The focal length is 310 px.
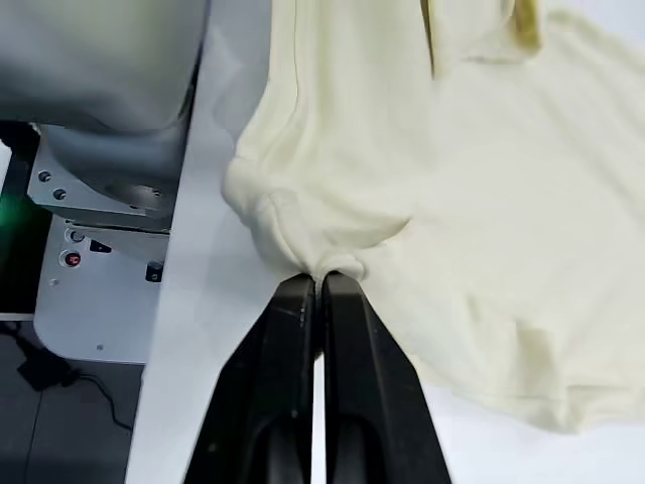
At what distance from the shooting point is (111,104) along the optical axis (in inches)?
5.84

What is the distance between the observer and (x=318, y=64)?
0.542ft

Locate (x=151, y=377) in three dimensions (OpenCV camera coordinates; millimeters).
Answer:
(-89, 62, 161)

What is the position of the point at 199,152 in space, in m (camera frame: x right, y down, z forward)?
(-0.073, -0.063, 0.182)

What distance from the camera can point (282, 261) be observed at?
0.309ft

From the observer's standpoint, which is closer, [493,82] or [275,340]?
[275,340]

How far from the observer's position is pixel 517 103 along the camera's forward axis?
21.3 cm

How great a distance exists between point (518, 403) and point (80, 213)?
15.45 inches

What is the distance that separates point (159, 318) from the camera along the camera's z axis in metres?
0.167

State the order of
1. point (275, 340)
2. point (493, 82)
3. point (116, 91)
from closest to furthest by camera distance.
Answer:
point (275, 340) < point (116, 91) < point (493, 82)

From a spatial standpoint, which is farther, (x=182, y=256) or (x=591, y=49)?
(x=591, y=49)

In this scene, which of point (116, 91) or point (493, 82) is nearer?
point (116, 91)

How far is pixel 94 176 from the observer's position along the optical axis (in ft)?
0.722

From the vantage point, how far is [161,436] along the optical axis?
0.514 feet

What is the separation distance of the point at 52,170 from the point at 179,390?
0.931 ft

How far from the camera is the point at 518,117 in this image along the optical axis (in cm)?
21.2

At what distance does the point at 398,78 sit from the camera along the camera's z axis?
178 mm

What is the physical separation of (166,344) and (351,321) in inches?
5.30

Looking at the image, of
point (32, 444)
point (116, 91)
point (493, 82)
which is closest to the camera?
point (116, 91)

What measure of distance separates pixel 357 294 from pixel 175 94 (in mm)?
168

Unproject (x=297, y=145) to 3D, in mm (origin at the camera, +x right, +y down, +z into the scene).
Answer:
(-12, -57, 153)

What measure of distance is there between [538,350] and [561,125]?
16.2 centimetres

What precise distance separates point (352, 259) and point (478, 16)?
20.5cm
